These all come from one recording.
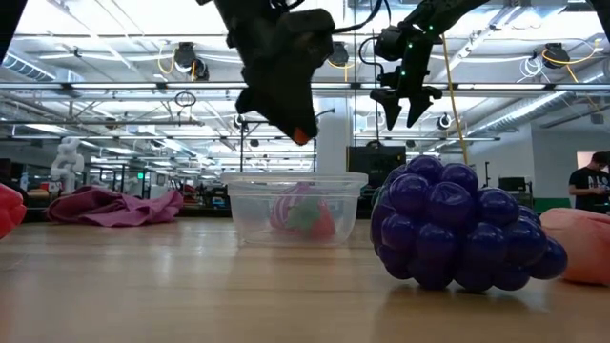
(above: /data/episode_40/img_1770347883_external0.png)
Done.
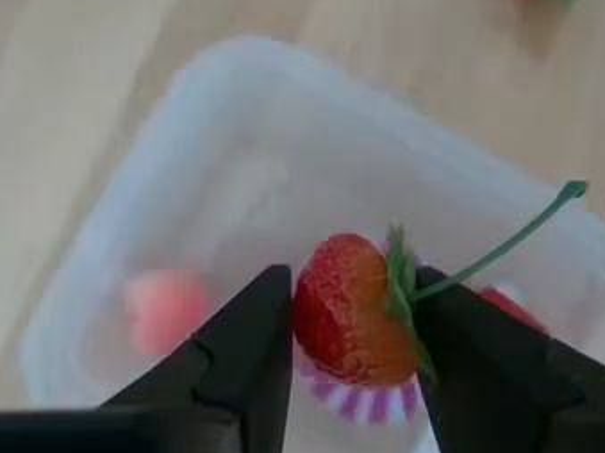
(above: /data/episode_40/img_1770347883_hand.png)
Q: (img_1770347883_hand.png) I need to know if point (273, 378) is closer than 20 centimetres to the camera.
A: yes
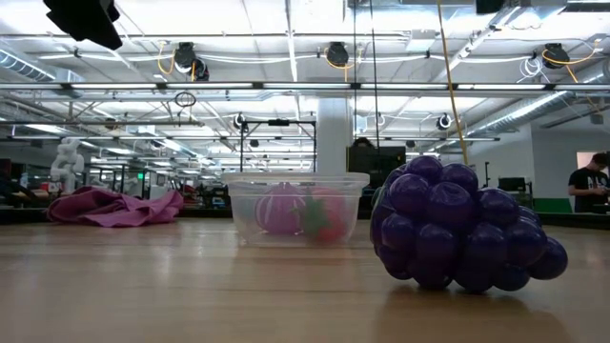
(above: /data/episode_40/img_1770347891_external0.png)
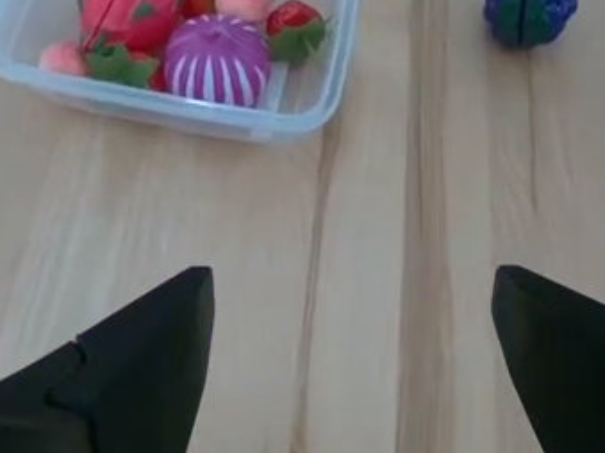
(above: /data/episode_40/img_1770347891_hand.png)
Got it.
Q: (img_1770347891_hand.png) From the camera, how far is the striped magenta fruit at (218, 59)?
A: 27.9 centimetres
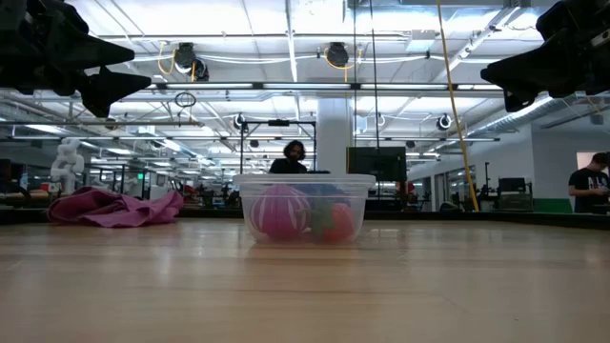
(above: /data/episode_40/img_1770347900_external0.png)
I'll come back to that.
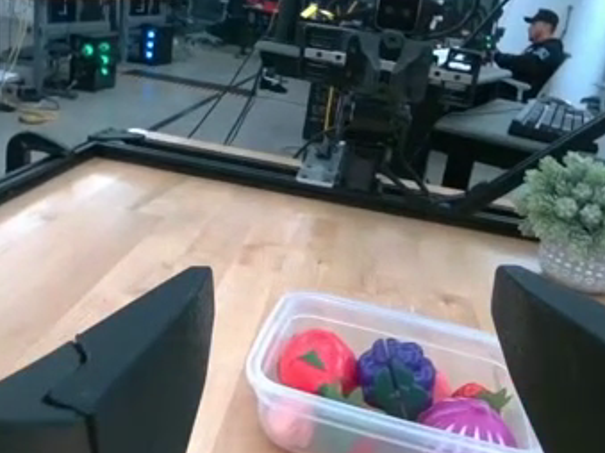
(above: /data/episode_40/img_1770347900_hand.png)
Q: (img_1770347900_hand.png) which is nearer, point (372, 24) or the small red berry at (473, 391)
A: the small red berry at (473, 391)
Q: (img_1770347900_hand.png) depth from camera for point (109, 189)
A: 68.4 centimetres
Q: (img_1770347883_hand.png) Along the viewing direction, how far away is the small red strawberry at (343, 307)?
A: 9.4 centimetres
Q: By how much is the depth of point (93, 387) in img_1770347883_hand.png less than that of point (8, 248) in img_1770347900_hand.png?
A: 31.0 centimetres
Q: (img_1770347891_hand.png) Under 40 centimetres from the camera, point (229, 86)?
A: yes
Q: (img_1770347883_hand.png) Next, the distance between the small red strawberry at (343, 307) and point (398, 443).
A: 13.9 centimetres
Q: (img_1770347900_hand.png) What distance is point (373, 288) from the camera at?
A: 55.4 centimetres
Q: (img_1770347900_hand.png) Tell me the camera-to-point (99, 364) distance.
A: 6.9 centimetres
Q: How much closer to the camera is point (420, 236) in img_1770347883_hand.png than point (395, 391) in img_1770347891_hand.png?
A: 5.6 centimetres
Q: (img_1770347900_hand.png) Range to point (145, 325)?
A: 8.0 centimetres
